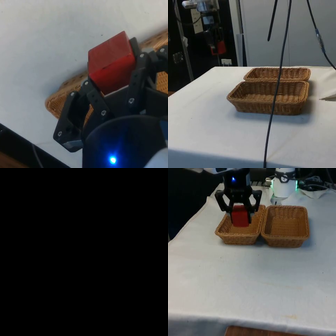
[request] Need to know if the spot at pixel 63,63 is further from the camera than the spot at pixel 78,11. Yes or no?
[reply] Yes
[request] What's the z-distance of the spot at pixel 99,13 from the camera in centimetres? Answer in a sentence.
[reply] From the lens, the spot at pixel 99,13 is about 41.2cm away.
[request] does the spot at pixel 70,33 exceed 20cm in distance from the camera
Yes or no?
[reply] Yes
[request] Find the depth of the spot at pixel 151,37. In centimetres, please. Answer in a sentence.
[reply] Along the camera's viewing axis, the spot at pixel 151,37 is 44.6cm out.
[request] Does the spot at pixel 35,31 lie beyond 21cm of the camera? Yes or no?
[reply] Yes
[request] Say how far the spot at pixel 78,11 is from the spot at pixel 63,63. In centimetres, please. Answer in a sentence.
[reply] Between the spot at pixel 78,11 and the spot at pixel 63,63, the distance is 12.9cm.
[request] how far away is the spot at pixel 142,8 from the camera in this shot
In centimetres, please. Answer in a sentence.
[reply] The spot at pixel 142,8 appears at a camera distance of 40.4cm.
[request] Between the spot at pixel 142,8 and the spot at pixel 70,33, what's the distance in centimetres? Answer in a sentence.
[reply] The actual distance between the spot at pixel 142,8 and the spot at pixel 70,33 is close to 14.7cm.
